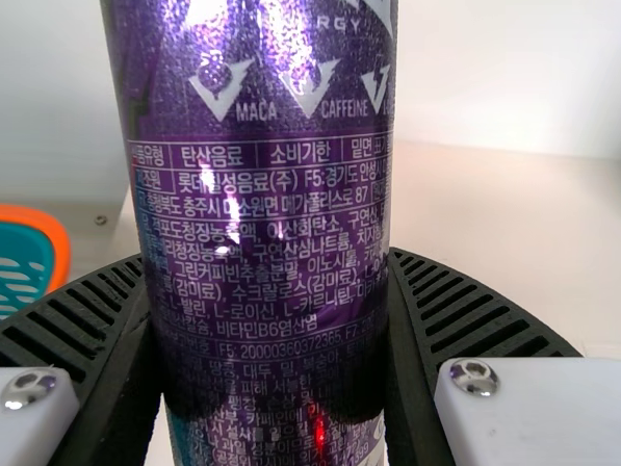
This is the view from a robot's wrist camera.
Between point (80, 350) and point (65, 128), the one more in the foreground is point (80, 350).
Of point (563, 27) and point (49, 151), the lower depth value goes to point (563, 27).
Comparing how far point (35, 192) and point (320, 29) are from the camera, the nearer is point (320, 29).
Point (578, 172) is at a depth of 40.4 cm.
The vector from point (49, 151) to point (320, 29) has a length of 43.6 cm.
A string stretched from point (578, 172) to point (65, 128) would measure 50.6 cm.
